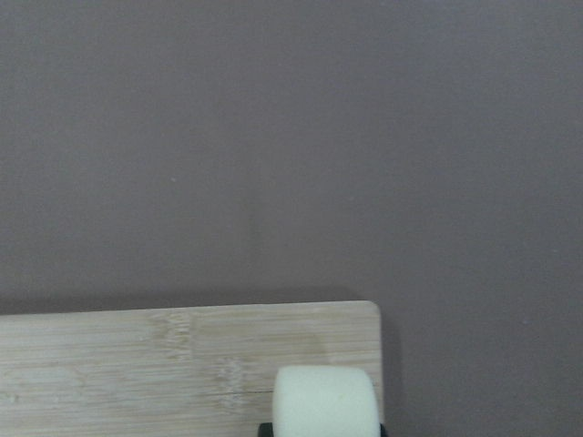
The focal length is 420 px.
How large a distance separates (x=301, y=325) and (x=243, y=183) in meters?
0.07

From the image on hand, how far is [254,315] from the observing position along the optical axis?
0.18m

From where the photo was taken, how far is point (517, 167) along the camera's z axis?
0.692ft

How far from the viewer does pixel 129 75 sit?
204mm

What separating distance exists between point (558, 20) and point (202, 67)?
185mm

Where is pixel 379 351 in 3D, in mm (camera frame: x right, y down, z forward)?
(38, 57, 184)

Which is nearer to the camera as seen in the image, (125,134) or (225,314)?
(225,314)

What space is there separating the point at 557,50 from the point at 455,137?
7.3cm

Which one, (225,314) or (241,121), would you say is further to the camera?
(241,121)

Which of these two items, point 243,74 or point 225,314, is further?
point 243,74

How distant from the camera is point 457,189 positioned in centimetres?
20.8

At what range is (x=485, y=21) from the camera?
0.22 metres

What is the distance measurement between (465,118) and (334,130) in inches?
2.60

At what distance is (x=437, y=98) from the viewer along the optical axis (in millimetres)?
211

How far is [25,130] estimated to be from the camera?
199mm

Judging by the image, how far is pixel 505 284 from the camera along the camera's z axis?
20.5cm

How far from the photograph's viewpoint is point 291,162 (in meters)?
0.20

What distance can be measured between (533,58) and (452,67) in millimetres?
43

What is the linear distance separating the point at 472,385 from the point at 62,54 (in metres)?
0.25

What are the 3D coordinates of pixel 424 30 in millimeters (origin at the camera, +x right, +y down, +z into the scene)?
(67, -96, 214)

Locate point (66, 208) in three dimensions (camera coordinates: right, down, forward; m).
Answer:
(-0.105, -0.006, 0.197)
